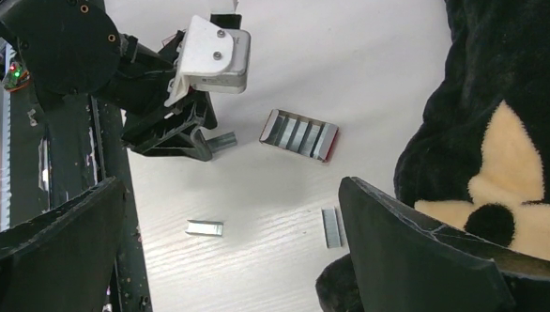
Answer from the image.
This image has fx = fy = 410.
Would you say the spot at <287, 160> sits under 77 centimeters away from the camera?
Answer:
yes
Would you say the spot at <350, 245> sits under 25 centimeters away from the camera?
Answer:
yes
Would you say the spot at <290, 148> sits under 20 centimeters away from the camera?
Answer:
no
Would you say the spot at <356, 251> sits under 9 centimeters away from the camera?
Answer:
no
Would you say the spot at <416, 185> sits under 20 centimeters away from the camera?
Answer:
no
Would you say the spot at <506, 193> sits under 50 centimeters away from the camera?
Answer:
yes
